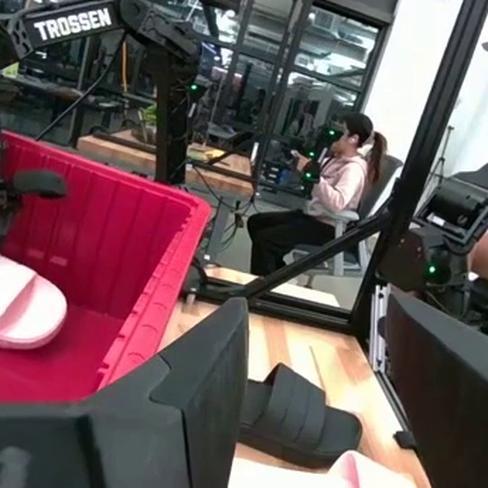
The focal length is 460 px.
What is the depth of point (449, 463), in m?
0.076
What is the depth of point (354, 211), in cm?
282.6
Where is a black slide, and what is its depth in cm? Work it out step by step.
Position in the image: (294, 429)
Edges: (284, 460), (313, 386)
Apparent size = sqrt((313 - 284)**2 + (460 - 386)**2) = 79 px
Actual size ~ 8.6 cm
Distance from the camera = focal length * actual size / apparent size = 460 * 8.6 / 79 = 50.1 cm
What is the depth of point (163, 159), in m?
0.712
